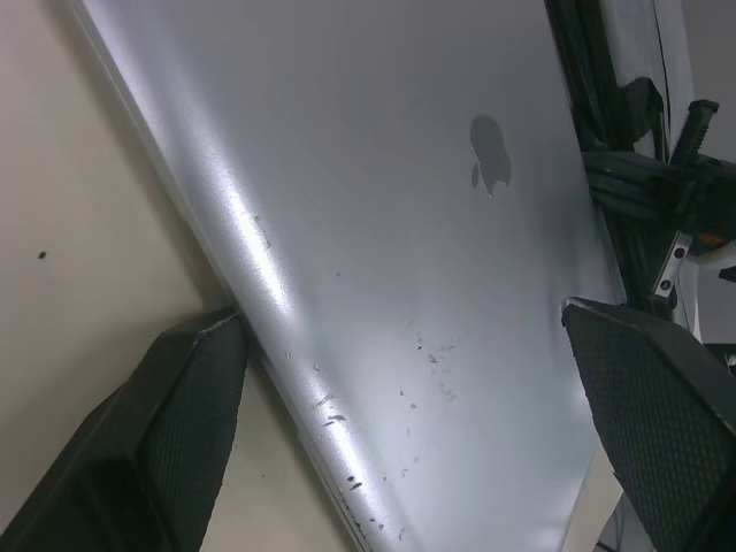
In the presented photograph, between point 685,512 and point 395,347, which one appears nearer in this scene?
point 685,512

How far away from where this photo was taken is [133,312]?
0.077m

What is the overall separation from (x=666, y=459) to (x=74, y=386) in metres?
0.091

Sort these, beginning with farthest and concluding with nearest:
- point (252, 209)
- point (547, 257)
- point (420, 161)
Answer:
point (547, 257) → point (420, 161) → point (252, 209)

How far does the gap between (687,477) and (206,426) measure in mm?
73

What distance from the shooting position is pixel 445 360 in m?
0.126

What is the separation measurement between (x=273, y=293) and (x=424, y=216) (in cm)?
5.0

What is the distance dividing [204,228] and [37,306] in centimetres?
2.9

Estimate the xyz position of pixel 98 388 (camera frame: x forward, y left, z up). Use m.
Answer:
(0.072, 0.044, -0.018)

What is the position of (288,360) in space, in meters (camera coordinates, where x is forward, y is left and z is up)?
(0.092, 0.017, -0.018)

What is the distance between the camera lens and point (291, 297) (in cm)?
9.1

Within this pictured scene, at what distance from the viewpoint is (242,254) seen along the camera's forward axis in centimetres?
8.5

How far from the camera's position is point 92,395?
0.234 feet

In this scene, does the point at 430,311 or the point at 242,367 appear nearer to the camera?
the point at 242,367

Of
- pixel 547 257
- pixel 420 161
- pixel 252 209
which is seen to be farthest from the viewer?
pixel 547 257

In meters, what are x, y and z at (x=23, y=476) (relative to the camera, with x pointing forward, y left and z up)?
(0.065, 0.050, -0.030)

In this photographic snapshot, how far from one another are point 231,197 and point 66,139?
0.027m

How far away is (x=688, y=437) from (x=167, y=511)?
7.3 cm

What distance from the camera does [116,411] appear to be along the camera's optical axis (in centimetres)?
6.2

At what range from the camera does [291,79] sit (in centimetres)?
9.1

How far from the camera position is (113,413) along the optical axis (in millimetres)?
61

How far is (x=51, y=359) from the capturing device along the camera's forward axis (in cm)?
6.9

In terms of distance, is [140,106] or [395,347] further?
[395,347]
